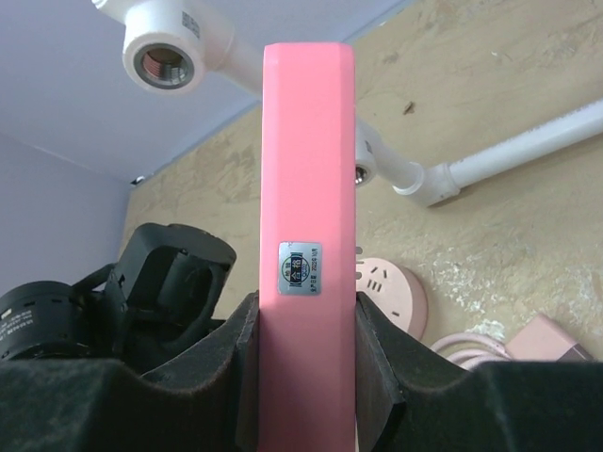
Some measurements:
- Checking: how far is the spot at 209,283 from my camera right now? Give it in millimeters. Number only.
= 288
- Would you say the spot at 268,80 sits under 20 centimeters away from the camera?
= Yes.
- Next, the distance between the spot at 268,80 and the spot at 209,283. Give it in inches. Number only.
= 7.4
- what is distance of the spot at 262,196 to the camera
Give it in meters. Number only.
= 0.126
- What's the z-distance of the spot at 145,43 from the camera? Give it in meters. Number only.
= 0.193
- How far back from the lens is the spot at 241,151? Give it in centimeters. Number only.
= 69.1
